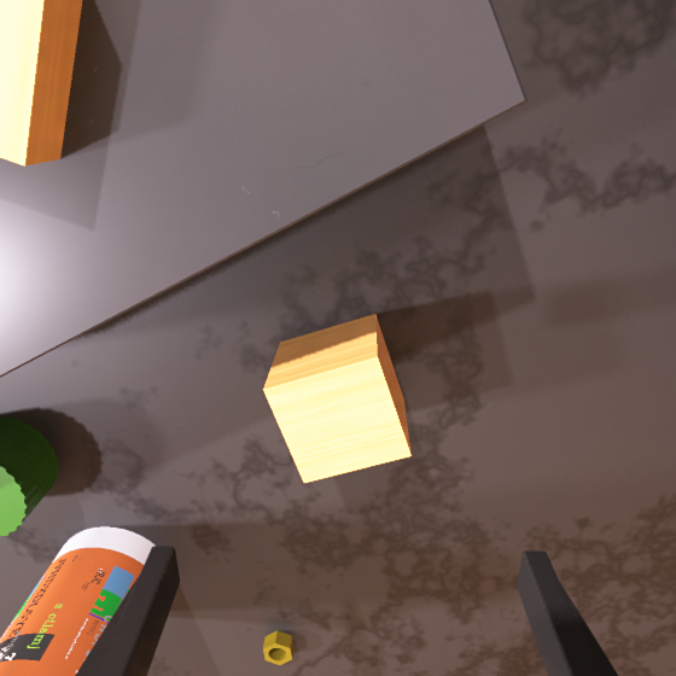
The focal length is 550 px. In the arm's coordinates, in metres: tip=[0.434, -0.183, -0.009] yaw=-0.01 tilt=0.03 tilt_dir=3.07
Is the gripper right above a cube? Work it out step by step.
Cube: pixel (338, 400)
Going straight down, the gripper lands at: (353, 421)
Error right in the picture ≈ -0.006 m
Error up in the picture ≈ 0.009 m
Picture right, in the arm's axes = (cos(yaw), sin(yaw)) = (cos(-0.01), sin(-0.01)) = (1.000, -0.010)
Picture up, in the arm's axes = (-sin(yaw), cos(yaw)) = (0.010, 1.000)
Move = error right × picture right + error up × picture up = -0.006 × (1.000, -0.010) + 0.009 × (0.010, 1.000) = (-0.006, 0.009) m
Goal = tip + move = (0.434, -0.183) + (-0.006, 0.009) = (0.428, -0.174) m
Length of the move = √((-0.006)² + 0.009²) = 0.011 m
Lined up (within 0.02 m)? 0.011 < 0.02, so yes
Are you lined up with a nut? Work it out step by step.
Nut: pixel (278, 647)
Going straight down, the gripper lands at: (353, 421)
Error right in the picture ≈ -0.043 m
Error up in the picture ≈ -0.175 m
Picture right, in the arm's axes = (cos(yaw), sin(yaw)) = (cos(-0.01), sin(-0.01)) = (1.000, -0.010)
Picture up, in the arm's axes = (-sin(yaw), cos(yaw)) = (0.010, 1.000)
Move = error right × picture right + error up × picture up = -0.043 × (1.000, -0.010) + (-0.175) × (0.010, 1.000) = (-0.045, -0.175) m
Goal = tip + move = (0.434, -0.183) + (-0.045, -0.175) = (0.389, -0.358) m
Length of the move = √((-0.045)² + (-0.175)²) = 0.181 m
Lined up (within 0.02 m)? 0.181 ≥ 0.02, so no
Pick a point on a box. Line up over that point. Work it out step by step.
Box: pixel (226, 140)
Going straight down, the gripper lands at: (353, 421)
Error right in the picture ≈ -0.035 m
Error up in the picture ≈ 0.104 m
Picture right, in the arm's axes = (cos(yaw), sin(yaw)) = (cos(-0.01), sin(-0.01)) = (1.000, -0.010)
Picture up, in the arm's axes = (-sin(yaw), cos(yaw)) = (0.010, 1.000)
Move = error right × picture right + error up × picture up = -0.035 × (1.000, -0.010) + 0.104 × (0.010, 1.000) = (-0.034, 0.104) m
Goal = tip + move = (0.434, -0.183) + (-0.034, 0.104) = (0.400, -0.079) m
Length of the move = √((-0.034)² + 0.104²) = 0.109 m
Lined up to begin with (within 0.02 m)? 0.109 ≥ 0.02, so no
